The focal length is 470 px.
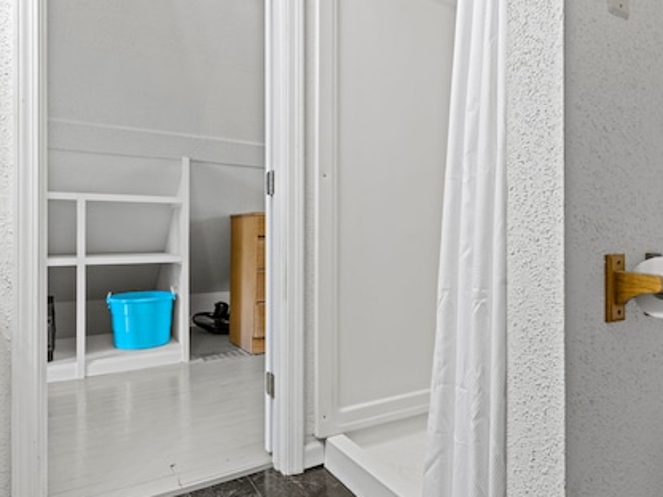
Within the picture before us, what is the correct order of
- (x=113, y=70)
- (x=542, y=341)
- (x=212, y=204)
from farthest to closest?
(x=212, y=204)
(x=113, y=70)
(x=542, y=341)

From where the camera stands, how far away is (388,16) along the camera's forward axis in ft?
5.79

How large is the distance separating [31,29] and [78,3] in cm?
129

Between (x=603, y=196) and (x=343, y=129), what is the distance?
107cm

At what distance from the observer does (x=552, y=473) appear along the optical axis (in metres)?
0.72

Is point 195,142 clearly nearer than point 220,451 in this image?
No

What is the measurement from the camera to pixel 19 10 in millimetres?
1184

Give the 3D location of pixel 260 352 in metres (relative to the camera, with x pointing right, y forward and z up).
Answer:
(-0.46, 3.09, -0.68)

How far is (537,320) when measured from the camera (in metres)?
0.74

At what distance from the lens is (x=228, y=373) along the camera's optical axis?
2.70 metres

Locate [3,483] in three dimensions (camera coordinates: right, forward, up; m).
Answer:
(-0.82, 1.21, -0.59)

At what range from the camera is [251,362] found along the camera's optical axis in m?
2.91

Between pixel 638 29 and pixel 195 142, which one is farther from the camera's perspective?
pixel 195 142

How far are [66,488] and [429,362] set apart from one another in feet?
4.33

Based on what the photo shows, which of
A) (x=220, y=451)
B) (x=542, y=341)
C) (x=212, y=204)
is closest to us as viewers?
(x=542, y=341)

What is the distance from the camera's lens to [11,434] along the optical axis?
1.21 meters

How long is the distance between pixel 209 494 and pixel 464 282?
3.69 ft

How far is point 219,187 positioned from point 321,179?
5.97 feet

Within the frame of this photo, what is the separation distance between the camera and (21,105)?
120 cm

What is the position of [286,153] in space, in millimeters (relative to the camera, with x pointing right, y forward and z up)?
(-152, 1606, 325)

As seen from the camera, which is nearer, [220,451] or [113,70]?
[220,451]

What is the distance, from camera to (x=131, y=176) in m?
2.92

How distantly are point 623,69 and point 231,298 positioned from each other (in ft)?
9.83
